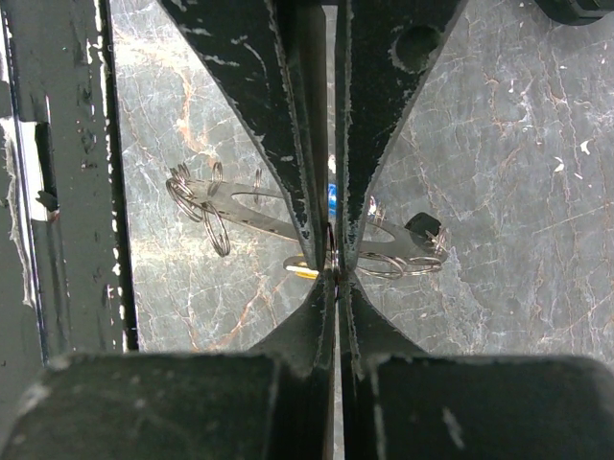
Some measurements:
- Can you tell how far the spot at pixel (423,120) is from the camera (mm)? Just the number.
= 302
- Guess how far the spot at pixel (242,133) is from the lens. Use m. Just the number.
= 0.304
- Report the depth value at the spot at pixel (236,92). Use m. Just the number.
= 0.081
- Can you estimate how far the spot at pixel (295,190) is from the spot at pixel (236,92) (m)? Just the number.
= 0.029
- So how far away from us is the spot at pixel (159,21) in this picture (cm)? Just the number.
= 29.3
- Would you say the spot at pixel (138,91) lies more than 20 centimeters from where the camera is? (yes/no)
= yes
